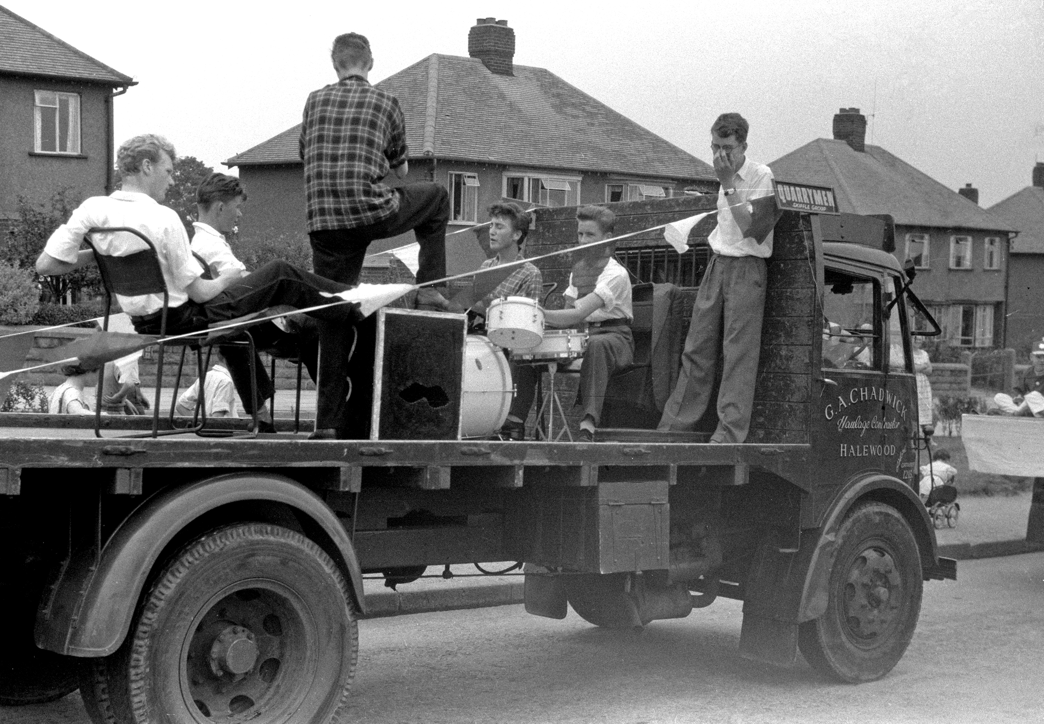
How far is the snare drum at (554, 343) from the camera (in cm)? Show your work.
Edge pixels: (511, 352), (585, 348)
True size ~ 37.9 cm
Size in the image = sqrt((585 - 511)**2 + (352 - 348)**2) = 74 px
Focal length ~ 1290 px
Distance = focal length * true size / size in the image = 1290 * 37.9 / 74 = 660.7 cm
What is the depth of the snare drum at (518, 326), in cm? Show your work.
Edge pixels: (486, 323), (544, 323)
True size ~ 28.0 cm
Size in the image = 544 - 486 = 58 px
Distance = focal length * true size / size in the image = 1290 * 28.0 / 58 = 622.8 cm
